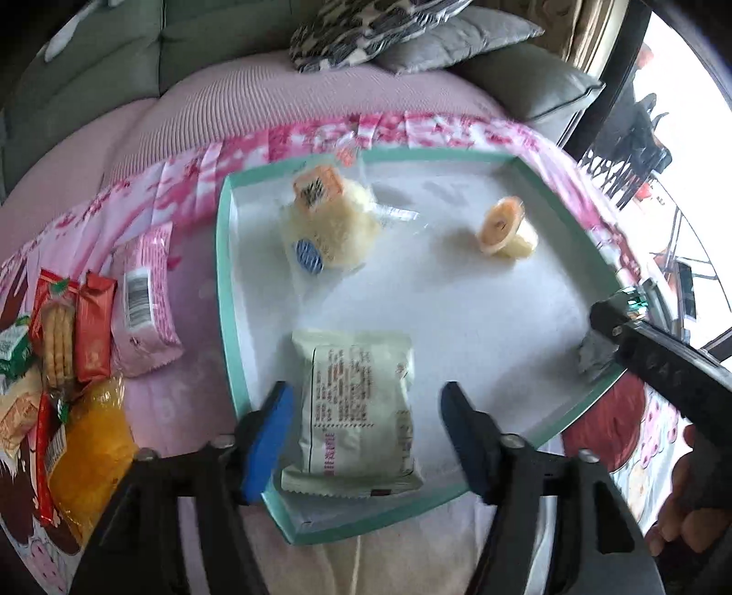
Operator: What is the depth value of the spot at 328,481? I need it in m.
Robot: 0.108
Operator: What is the depth value of the spot at 531,398? I need it in m.
Robot: 0.151
Operator: What is the depth value of the spot at 269,122? I need it in m.
Robot: 0.276
Operator: What is the depth value of the spot at 226,357? I need it in m.
Robot: 0.116
Operator: What is the depth value of the spot at 346,552? I need it in m.
Robot: 0.107
Operator: What is the depth value of the spot at 464,138? I need it in m.
Robot: 0.290
Operator: Find the distance between the spot at 167,323 and the camera. I need it in m.
Robot: 0.131
